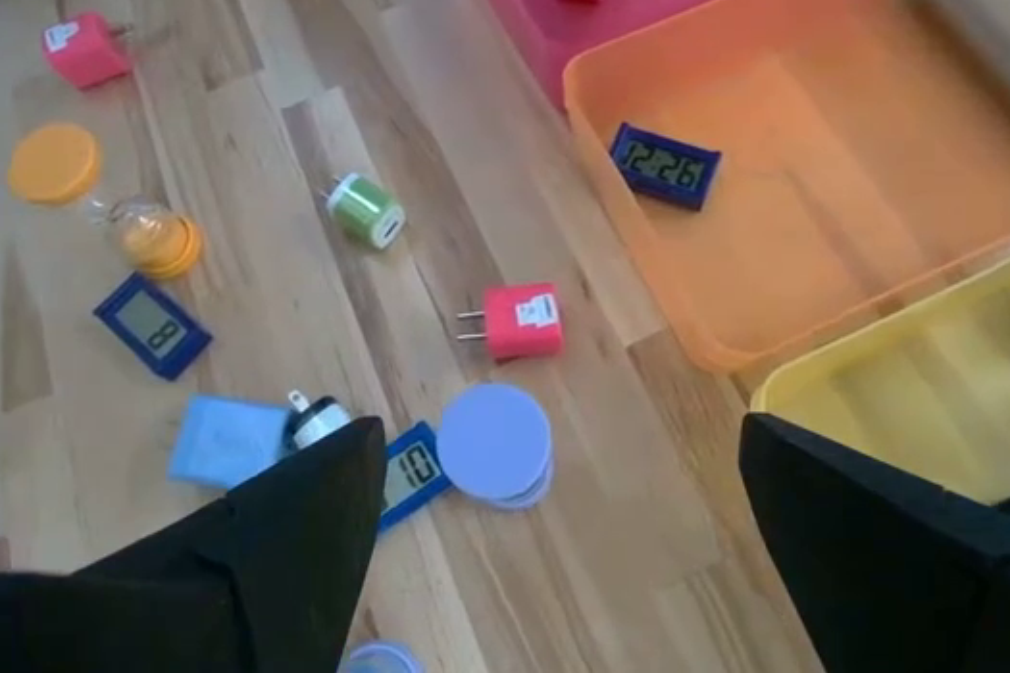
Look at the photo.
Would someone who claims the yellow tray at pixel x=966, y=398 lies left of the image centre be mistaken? Yes.
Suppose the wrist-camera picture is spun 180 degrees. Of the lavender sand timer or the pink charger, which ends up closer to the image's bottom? The pink charger.
